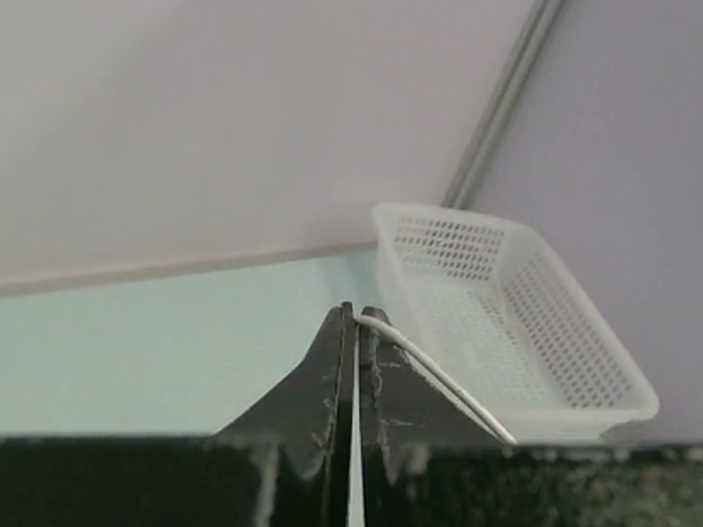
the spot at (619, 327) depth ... 83.7 centimetres
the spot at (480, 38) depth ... 83.4 centimetres
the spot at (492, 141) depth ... 95.4 centimetres
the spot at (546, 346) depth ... 84.7 centimetres
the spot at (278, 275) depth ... 83.9 centimetres
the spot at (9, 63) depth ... 55.7 centimetres
